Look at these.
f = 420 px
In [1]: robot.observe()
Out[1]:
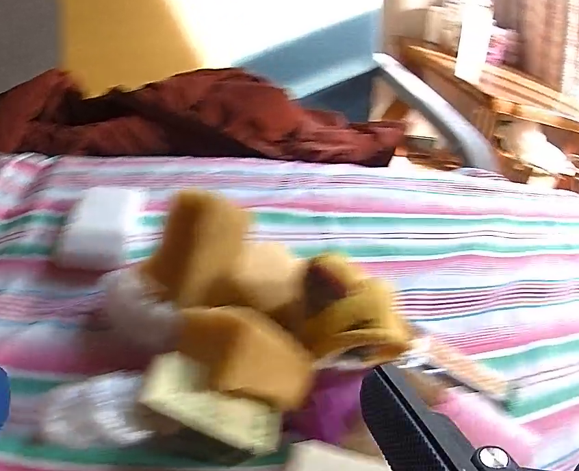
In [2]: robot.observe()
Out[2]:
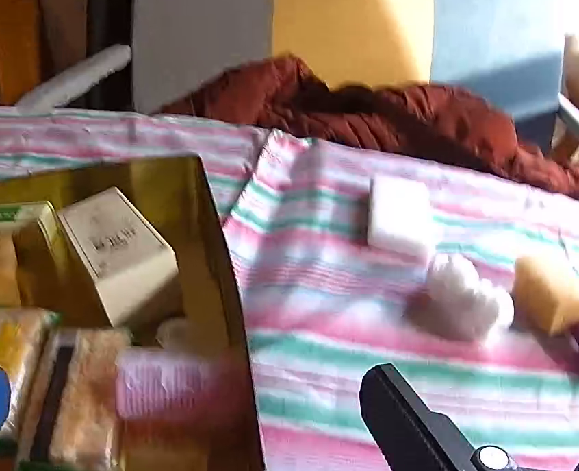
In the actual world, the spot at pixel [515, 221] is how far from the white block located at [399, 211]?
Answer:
approx 0.159 m
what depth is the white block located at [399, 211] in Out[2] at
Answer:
It's roughly 0.363 m from the lens.
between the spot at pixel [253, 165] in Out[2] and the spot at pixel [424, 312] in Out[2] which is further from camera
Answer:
It would be the spot at pixel [253, 165] in Out[2].
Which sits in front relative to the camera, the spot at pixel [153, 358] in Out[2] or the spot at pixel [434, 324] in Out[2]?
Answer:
The spot at pixel [153, 358] in Out[2] is nearer.
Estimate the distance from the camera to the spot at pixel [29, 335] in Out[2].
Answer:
The spot at pixel [29, 335] in Out[2] sits about 0.211 m away.
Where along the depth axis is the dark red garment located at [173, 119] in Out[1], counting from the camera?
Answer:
About 0.542 m from the camera.
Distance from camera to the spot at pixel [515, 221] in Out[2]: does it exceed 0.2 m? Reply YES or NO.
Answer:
YES
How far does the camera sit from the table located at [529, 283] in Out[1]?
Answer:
Around 0.389 m.
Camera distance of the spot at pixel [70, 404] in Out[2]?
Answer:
Looks like 0.179 m.
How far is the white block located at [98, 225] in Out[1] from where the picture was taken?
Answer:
It's 0.328 m away.
